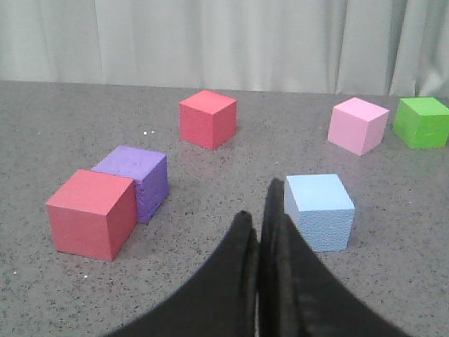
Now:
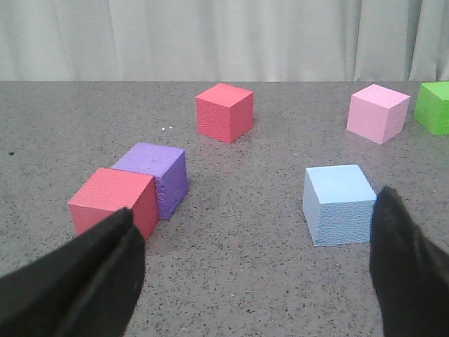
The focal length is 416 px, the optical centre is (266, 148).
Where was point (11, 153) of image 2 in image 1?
out of view
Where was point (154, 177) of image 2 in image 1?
[134, 180]
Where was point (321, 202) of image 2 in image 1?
[299, 209]
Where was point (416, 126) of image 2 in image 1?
[394, 139]
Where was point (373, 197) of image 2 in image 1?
[351, 206]
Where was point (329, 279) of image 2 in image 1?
hidden
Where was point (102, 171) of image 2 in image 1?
[81, 173]
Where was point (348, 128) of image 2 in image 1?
[329, 139]
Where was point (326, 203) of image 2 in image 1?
[305, 211]
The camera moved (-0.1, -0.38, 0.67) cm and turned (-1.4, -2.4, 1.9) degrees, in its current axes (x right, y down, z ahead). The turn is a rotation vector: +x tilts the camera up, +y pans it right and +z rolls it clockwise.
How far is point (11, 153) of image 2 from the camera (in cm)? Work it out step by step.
Match in image 1: out of view, so can't triangulate
Depth by eye ≈ 57.3 cm
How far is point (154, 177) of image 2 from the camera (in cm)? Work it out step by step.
Match in image 1: (134, 180)
Lens distortion: small
With the camera's turn undone = (134, 180) rotated by (1.4, 2.4, -1.9) degrees = (154, 173)
Shift in y = 173 - 177 = -4 px, too small to triangulate
Depth by eye ≈ 43.5 cm
